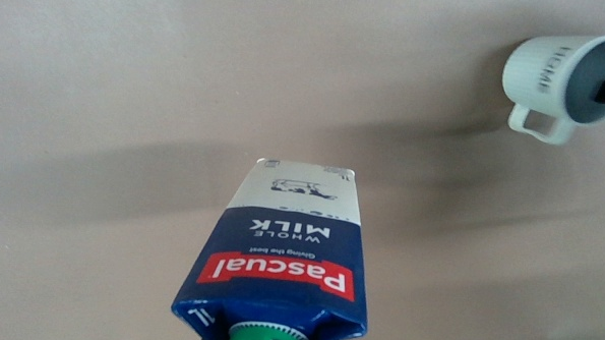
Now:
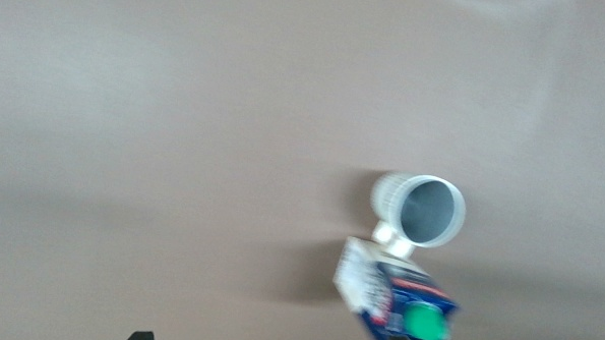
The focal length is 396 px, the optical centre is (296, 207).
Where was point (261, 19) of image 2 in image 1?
out of view
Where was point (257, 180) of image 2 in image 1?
[375, 63]
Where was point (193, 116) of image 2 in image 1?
[287, 1]
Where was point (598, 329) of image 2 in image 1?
out of view
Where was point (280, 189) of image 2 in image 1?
[402, 68]
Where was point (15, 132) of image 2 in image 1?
[93, 75]
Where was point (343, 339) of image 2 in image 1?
[486, 217]
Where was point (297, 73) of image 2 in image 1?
out of view
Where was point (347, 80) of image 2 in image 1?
out of view
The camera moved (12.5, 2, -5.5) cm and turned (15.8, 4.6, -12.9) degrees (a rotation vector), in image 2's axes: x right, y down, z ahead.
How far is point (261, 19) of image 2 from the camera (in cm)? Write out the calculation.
In image 1: out of view, so can't triangulate
Depth ≈ 49.7 cm
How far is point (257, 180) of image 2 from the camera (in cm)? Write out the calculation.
In image 1: (375, 63)
Lens distortion: small
Corrected for the turn = (375, 63) rotated by (-15.8, -4.6, 12.9) degrees = (355, 194)
Parallax in x = 355 - 257 = 98 px
Pixels from centre = 355 - 296 = 59 px
Depth = (focal length · move right - pixels from centre · move ahead) / parallax = (396 · 12.5 - 59 · (-5.5)) / 98 = (4950 - (-324.5)) / 98 = 5274.5 / 98 = 53.8 cm
